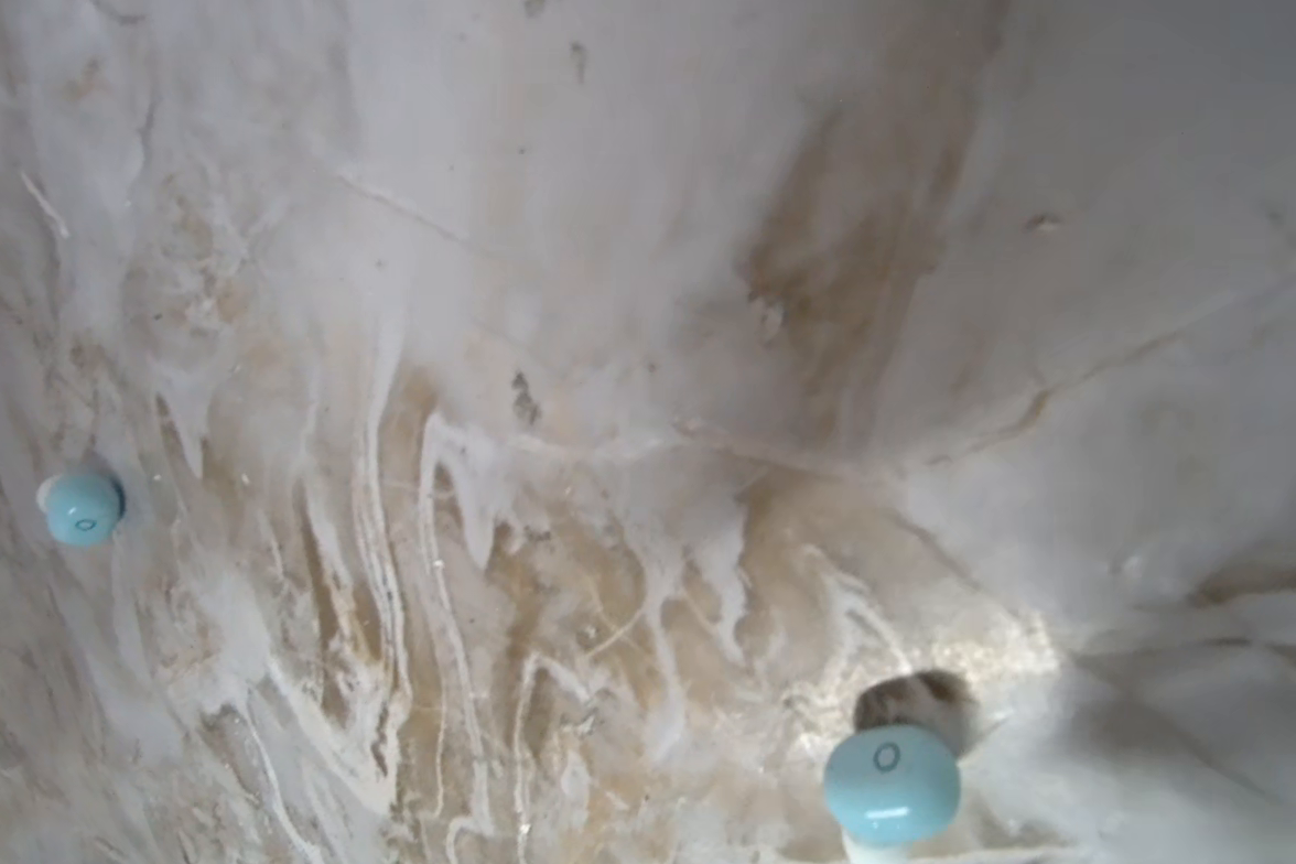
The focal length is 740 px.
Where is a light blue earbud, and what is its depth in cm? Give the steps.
Location: (893, 780)
Edges: (837, 820), (957, 765)
Apparent size = √((957 - 837)² + (820 - 765)²) = 132 px
Physical size ≈ 2.0 cm
Distance from the camera = focal length × physical size / apparent size = 740 × 2.0 / 132 = 11.2 cm
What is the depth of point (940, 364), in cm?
9.8
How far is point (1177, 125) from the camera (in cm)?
7.8
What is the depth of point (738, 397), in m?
0.11
